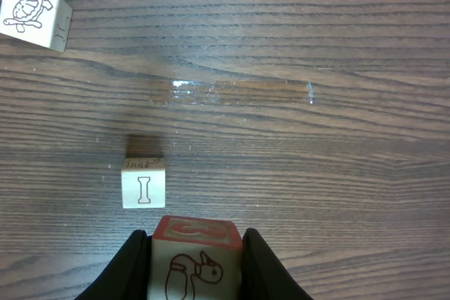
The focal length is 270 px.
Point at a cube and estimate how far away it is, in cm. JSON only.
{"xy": [197, 244], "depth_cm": 8.2}
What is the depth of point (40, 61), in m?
0.190
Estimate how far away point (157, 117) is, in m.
0.209
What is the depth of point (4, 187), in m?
0.207
